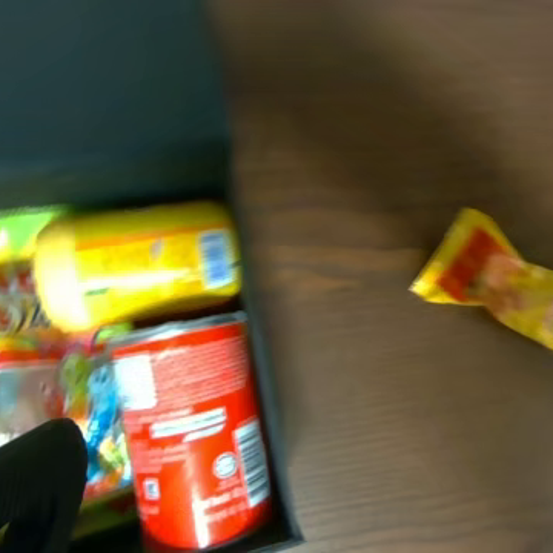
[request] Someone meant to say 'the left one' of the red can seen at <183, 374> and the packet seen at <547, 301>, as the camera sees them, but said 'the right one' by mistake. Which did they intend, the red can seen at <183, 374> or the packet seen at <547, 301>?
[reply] the red can
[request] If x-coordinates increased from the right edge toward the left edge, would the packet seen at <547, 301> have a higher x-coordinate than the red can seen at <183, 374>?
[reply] no
